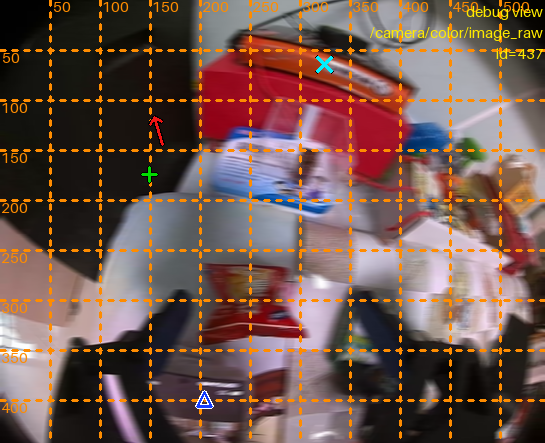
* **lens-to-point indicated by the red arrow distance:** 19 centimetres
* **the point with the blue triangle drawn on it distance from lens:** 9 centimetres
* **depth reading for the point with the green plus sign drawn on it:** 23 centimetres
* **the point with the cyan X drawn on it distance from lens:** 19 centimetres
